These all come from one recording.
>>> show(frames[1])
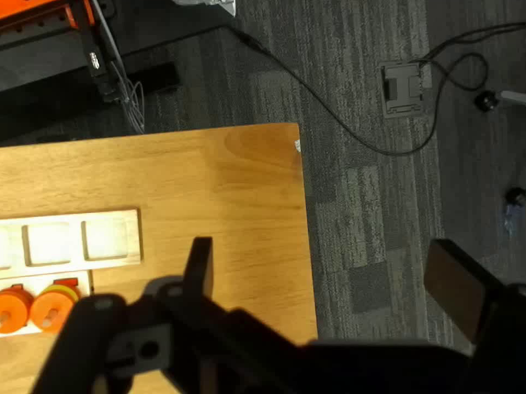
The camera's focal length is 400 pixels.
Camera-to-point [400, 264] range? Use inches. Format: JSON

{"value_in": 58.4}

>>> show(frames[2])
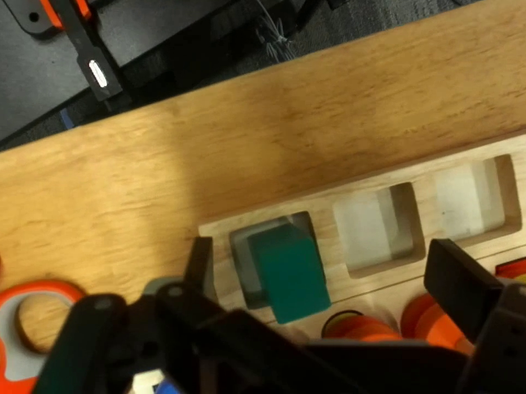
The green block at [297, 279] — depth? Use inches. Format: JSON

{"value_in": 6.4}

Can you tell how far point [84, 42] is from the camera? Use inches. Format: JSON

{"value_in": 10.4}

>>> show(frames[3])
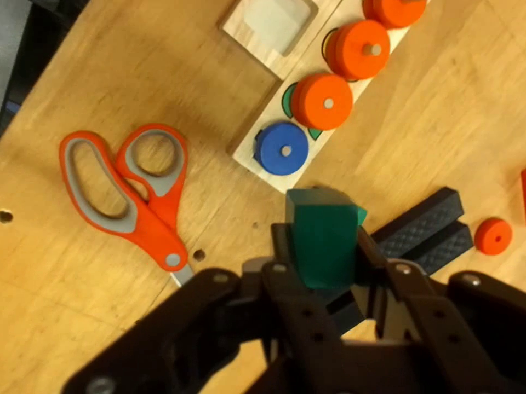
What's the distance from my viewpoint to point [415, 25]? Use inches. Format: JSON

{"value_in": 12.0}

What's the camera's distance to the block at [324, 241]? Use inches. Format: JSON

{"value_in": 6.1}

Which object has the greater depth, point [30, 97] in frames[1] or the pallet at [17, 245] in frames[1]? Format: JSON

{"value": "point [30, 97] in frames[1]"}

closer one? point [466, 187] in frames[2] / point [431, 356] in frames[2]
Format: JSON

{"value": "point [431, 356] in frames[2]"}

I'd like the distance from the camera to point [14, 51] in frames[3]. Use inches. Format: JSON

{"value_in": 13.5}

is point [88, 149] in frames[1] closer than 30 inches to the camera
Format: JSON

{"value": true}

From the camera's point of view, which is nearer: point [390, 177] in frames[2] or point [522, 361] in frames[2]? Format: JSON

{"value": "point [522, 361] in frames[2]"}

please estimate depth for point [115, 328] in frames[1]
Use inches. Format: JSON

{"value_in": 3.8}

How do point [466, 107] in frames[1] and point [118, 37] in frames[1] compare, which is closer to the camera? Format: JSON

{"value": "point [118, 37] in frames[1]"}

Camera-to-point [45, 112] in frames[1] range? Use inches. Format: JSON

{"value_in": 42.4}

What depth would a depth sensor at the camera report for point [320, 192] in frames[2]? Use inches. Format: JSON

{"value_in": 7.3}

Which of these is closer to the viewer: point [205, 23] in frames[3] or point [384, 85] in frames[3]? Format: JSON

{"value": "point [205, 23] in frames[3]"}

